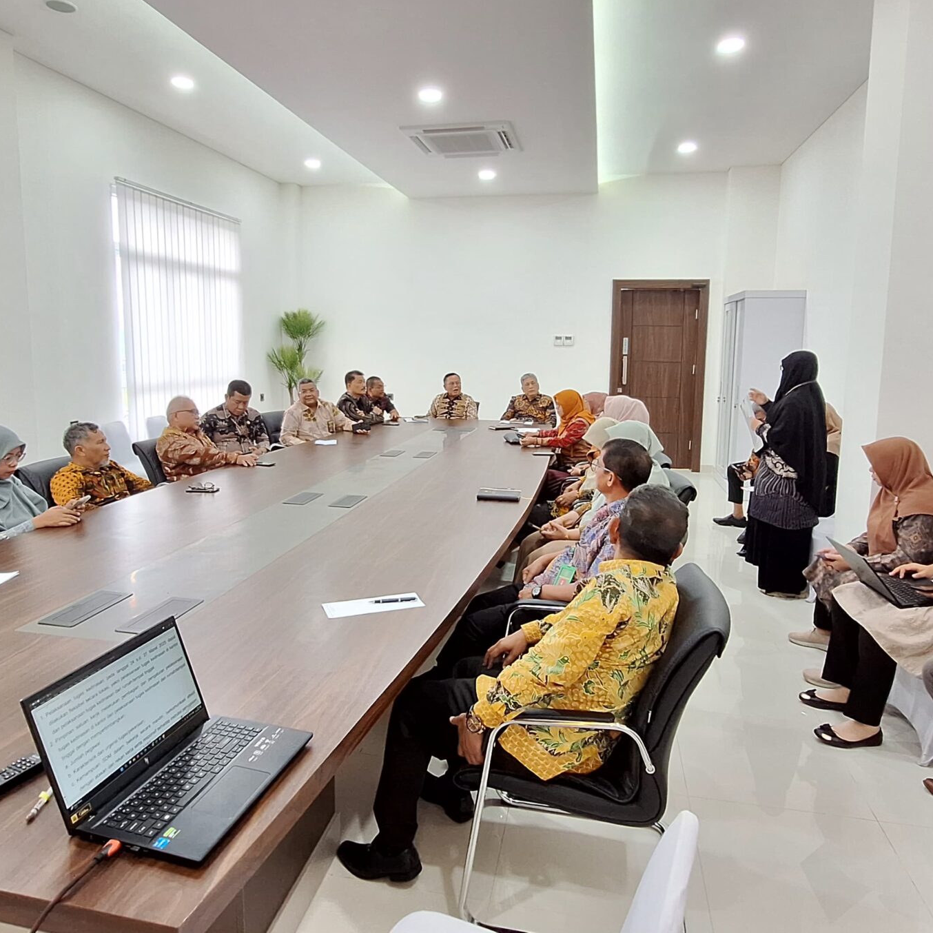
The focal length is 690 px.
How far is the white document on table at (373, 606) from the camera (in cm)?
197.2
